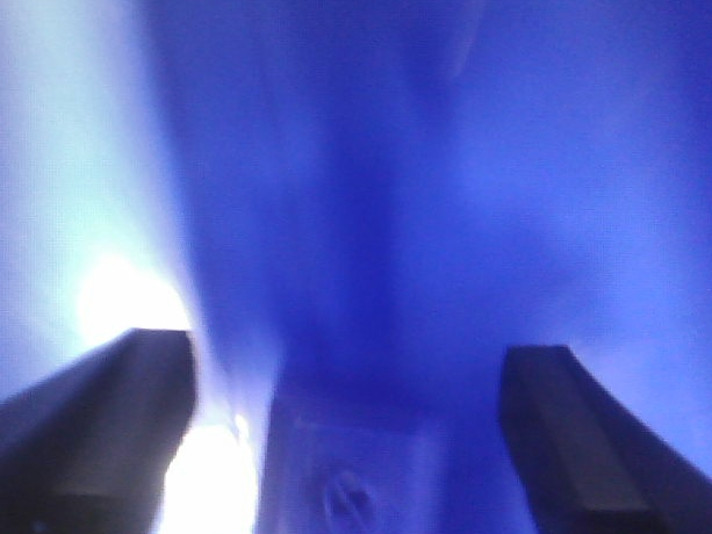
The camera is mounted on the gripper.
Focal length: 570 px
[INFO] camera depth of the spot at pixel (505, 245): 155 mm.
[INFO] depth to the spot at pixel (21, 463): 67 mm.
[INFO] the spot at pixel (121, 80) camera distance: 164 mm.
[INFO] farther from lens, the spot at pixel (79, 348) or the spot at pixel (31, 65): The spot at pixel (79, 348).
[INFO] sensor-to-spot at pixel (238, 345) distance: 164 mm.
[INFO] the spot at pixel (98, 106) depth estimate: 179 mm.
